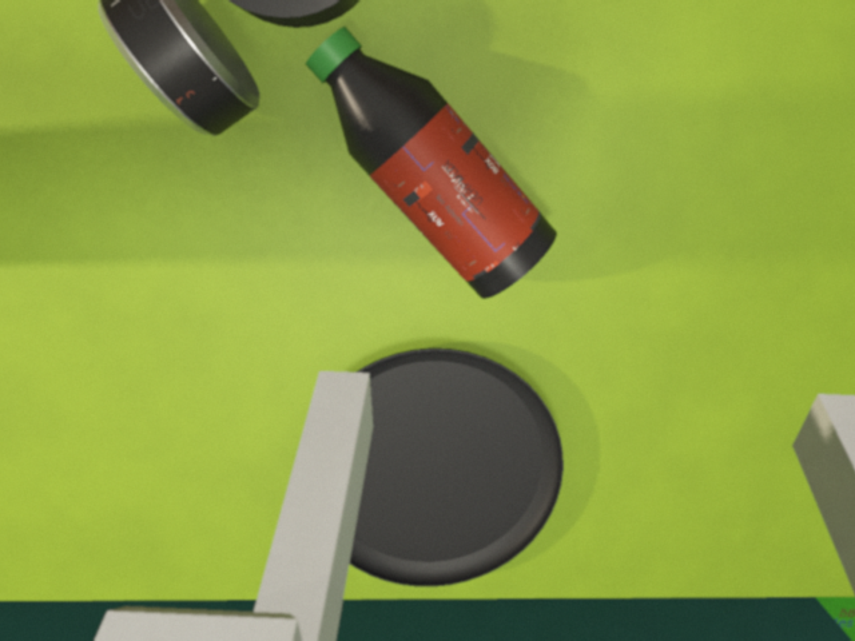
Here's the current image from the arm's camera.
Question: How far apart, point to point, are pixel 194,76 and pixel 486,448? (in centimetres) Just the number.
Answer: 29.5

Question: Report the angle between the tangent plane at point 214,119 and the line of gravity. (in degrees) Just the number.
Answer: 26

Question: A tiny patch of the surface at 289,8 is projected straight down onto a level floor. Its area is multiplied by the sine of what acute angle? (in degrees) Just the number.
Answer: 90

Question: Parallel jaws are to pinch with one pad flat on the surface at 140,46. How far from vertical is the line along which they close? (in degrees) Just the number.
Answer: 5

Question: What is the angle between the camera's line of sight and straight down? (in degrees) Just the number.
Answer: 17

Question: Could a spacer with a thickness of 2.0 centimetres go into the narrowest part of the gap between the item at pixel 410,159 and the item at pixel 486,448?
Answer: Yes

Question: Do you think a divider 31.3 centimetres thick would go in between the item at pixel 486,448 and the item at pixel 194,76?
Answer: No

